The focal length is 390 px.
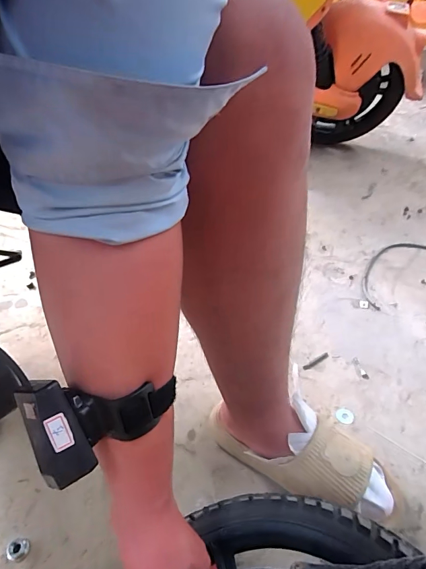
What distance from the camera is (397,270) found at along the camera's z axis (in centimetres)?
91.6

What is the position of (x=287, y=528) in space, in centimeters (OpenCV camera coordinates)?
(7.3, 24.3, 36.1)

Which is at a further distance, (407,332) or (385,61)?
(385,61)

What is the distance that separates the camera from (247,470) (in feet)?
1.785

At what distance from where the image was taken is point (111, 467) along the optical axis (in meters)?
0.277

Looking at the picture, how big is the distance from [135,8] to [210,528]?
431 mm

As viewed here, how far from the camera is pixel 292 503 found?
0.376 meters

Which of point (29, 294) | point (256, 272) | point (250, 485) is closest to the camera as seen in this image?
point (256, 272)

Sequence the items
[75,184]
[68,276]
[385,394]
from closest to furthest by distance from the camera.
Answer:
[75,184] < [68,276] < [385,394]

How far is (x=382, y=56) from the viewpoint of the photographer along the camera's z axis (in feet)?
3.897

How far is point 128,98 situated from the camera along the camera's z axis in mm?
180

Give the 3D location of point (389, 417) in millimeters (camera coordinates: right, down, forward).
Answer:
(291, 226, 639)

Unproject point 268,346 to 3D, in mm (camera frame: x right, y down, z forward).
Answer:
(57, 69, 403)

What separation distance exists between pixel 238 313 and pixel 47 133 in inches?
8.81

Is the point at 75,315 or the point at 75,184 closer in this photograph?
the point at 75,184

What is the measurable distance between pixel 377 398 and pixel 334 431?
0.561 ft

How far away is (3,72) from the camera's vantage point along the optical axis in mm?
193

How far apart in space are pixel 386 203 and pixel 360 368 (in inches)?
26.02

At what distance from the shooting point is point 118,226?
22.7 cm

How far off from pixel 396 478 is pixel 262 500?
0.886ft

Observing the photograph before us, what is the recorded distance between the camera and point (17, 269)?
0.830 m

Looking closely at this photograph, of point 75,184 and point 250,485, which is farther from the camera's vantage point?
point 250,485

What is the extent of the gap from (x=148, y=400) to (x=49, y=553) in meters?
0.353
